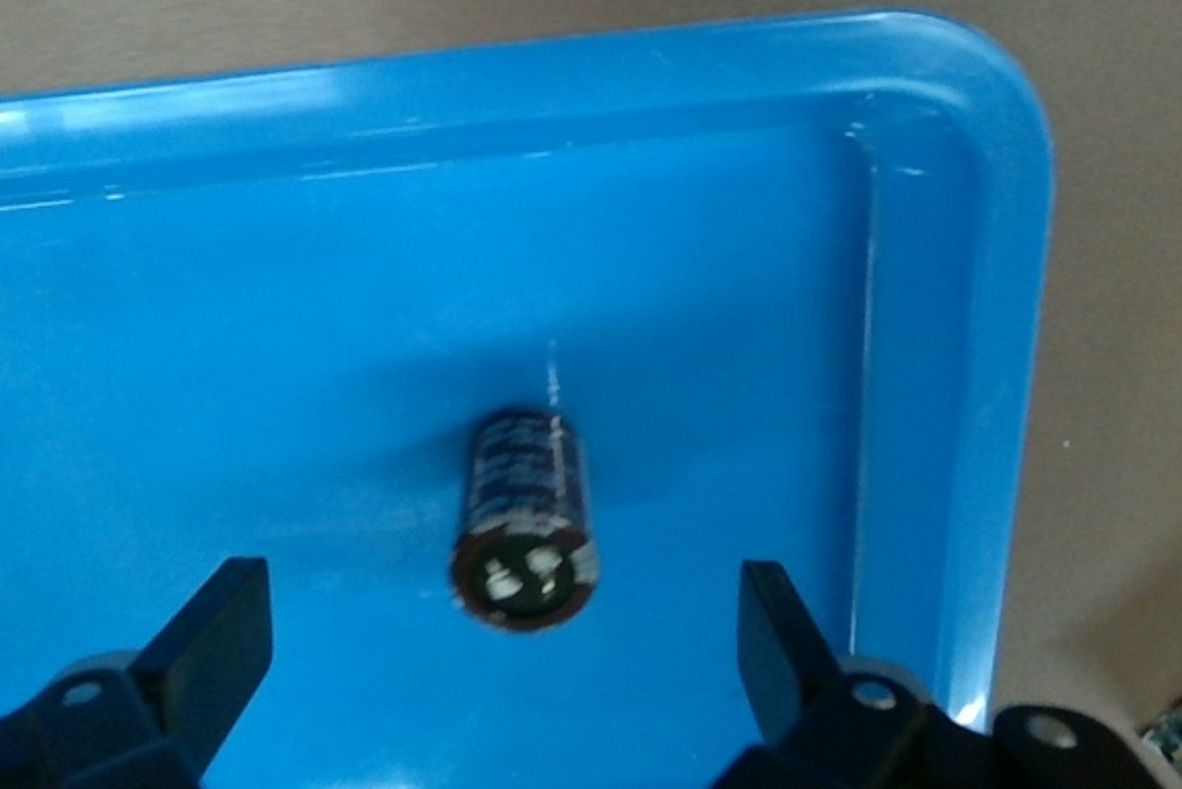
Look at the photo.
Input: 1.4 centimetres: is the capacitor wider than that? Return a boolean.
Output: True
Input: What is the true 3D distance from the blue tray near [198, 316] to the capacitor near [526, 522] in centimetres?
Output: About 9 centimetres.
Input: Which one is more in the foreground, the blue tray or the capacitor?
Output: The capacitor, by the look of it.
